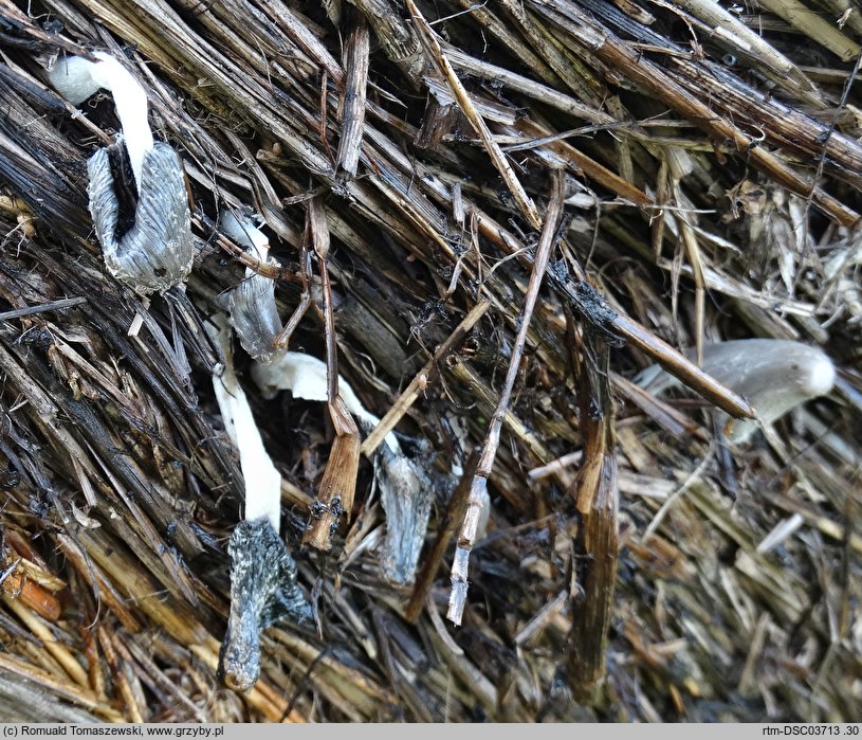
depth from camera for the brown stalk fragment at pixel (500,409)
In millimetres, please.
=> Approximately 187 mm.
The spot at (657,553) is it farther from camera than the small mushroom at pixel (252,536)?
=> Yes.
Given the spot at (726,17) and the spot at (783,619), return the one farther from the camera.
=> The spot at (783,619).
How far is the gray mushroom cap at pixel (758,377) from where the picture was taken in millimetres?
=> Approximately 216 mm.
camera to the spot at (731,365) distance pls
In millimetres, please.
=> Approximately 216 mm.
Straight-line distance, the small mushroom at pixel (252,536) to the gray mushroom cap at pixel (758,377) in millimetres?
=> Approximately 116 mm.
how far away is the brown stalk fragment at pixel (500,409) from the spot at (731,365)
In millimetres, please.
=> Approximately 62 mm.
